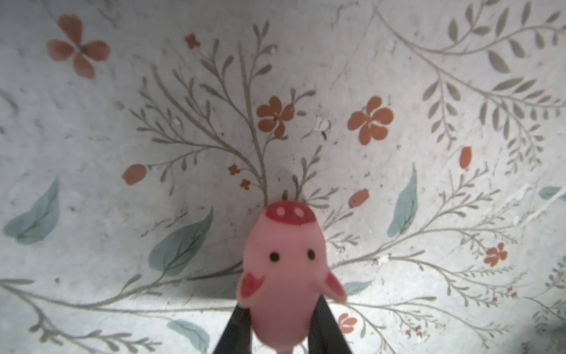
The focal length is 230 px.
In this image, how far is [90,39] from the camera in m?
0.061

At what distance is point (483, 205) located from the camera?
0.354ft

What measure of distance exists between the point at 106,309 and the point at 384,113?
5.05 inches

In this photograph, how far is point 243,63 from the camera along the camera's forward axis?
7.0cm

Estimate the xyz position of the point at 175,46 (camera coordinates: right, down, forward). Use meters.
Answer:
(-0.031, -0.036, 0.065)

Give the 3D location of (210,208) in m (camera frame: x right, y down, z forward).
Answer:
(-0.027, 0.011, 0.084)

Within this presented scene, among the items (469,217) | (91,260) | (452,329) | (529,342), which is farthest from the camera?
(529,342)

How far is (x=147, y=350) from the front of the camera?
0.101m

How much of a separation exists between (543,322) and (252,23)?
23.7 cm

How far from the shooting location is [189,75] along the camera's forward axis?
0.068 m

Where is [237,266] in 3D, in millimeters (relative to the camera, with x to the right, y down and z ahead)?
(-19, 35, 95)

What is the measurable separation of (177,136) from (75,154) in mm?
31

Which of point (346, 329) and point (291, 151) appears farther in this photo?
point (346, 329)

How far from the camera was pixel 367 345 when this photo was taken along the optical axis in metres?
0.127

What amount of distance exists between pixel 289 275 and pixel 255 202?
2.8 cm

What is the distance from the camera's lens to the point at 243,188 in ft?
0.274

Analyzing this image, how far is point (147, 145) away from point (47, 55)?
32 millimetres

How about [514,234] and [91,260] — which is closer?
[91,260]

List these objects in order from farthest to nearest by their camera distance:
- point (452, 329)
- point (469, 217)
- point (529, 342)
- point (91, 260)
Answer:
point (529, 342), point (452, 329), point (469, 217), point (91, 260)

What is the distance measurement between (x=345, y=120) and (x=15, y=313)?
13.7 centimetres

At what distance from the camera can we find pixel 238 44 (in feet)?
0.222

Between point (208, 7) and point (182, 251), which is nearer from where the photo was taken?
point (208, 7)

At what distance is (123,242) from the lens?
0.269ft
